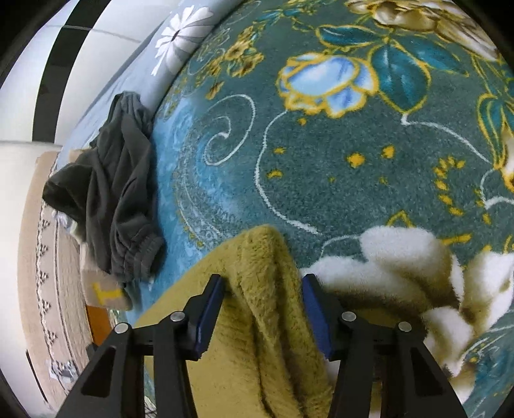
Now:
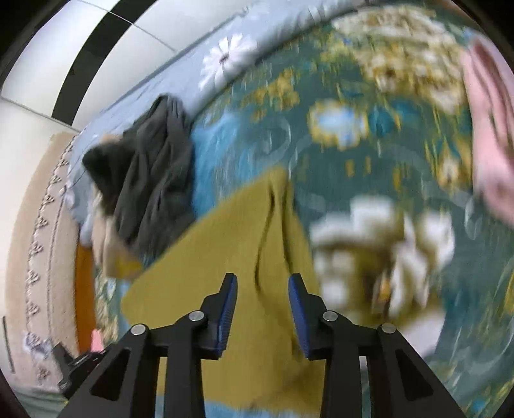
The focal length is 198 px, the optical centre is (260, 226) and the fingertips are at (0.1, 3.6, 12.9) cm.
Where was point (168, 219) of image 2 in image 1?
[132, 247]
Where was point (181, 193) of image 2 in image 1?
[142, 213]
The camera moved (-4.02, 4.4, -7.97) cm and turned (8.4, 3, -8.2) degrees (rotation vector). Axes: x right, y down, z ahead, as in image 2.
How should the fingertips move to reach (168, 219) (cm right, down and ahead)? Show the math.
In image 1: (132, 247)
Lens distortion: too large to triangulate
Estimated depth ~ 28.7 cm
Right of the camera ~ -14.5 cm
Down from the camera ~ -1.2 cm
Offset = (right, down, depth) - fingertips = (-14.5, -1.2, 28.7) - (0.1, 3.6, 12.9) = (-14.6, -4.8, 15.8) cm
If I closed now, would that point be between the fingertips? no
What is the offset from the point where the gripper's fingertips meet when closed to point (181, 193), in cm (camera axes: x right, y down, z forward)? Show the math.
In image 1: (142, 213)
Lens distortion: too large to triangulate
Estimated depth ~ 31.7 cm
Right of the camera ~ -13.5 cm
Down from the camera ~ -5.6 cm
Offset = (right, down, depth) - fingertips = (-13.5, -5.6, 31.7) - (0.1, 3.6, 12.9) = (-13.6, -9.2, 18.8) cm
If I closed now, would that point be between the fingertips? no
